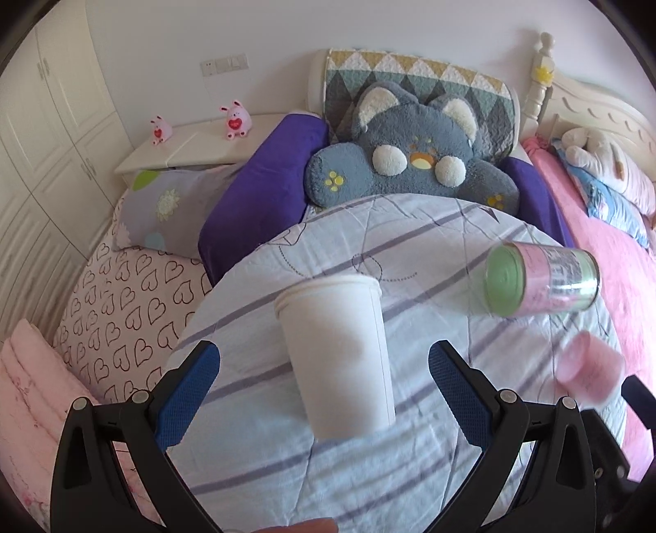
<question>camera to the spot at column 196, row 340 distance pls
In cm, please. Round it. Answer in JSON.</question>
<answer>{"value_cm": 20}</answer>
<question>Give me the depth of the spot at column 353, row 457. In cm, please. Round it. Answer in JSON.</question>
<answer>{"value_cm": 14}</answer>
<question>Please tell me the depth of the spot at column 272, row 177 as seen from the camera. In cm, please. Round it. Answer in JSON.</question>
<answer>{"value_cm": 56}</answer>
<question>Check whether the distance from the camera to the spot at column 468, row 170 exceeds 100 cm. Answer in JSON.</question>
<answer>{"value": false}</answer>
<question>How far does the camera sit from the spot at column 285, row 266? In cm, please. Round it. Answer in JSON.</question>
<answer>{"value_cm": 24}</answer>
